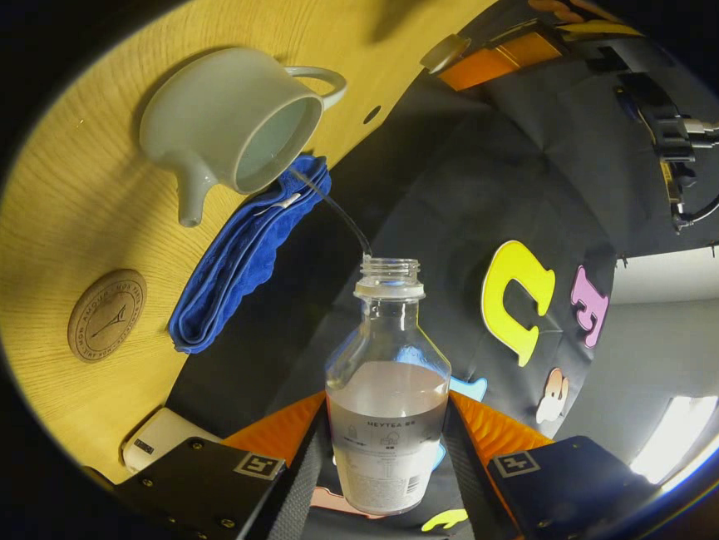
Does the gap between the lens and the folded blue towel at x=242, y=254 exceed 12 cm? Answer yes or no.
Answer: Yes.
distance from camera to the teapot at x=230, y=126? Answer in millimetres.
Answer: That's 78 mm.
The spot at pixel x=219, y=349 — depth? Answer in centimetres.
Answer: About 42.6 cm from the camera.
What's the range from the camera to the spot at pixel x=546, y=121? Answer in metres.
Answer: Estimated at 0.545 m.
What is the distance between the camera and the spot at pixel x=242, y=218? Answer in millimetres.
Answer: Around 298 mm.
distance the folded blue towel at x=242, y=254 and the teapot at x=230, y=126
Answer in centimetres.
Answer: About 23.2 cm apart.
